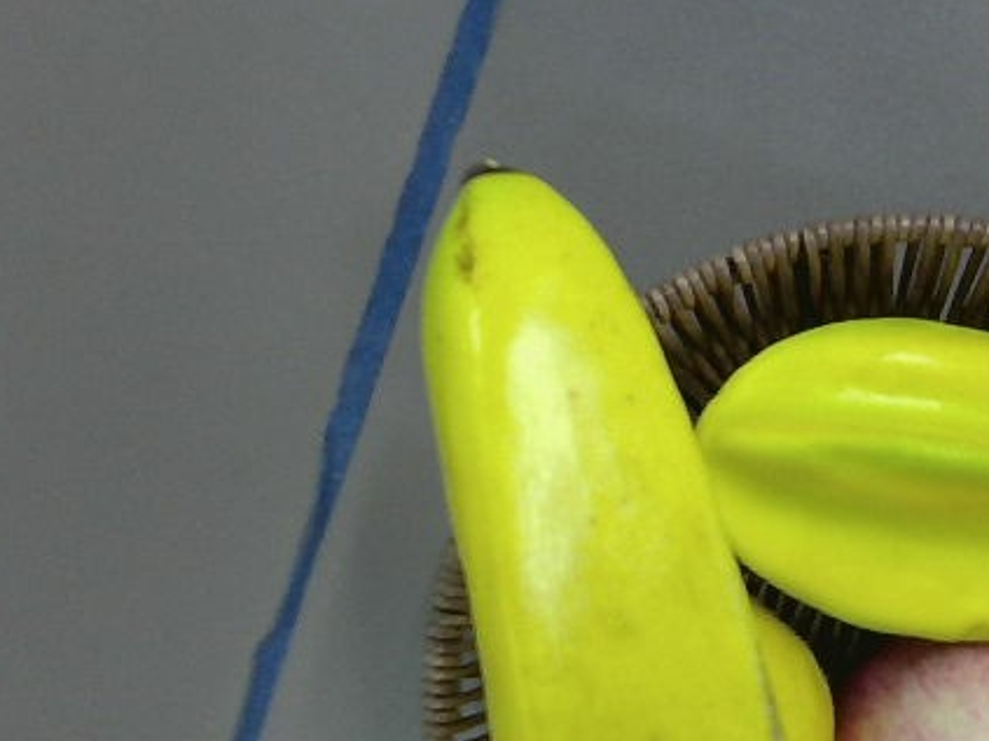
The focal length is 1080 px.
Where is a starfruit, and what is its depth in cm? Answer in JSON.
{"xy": [931, 480], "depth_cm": 22.8}
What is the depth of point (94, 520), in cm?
30.9
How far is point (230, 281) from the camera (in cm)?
30.3
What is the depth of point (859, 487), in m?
0.233
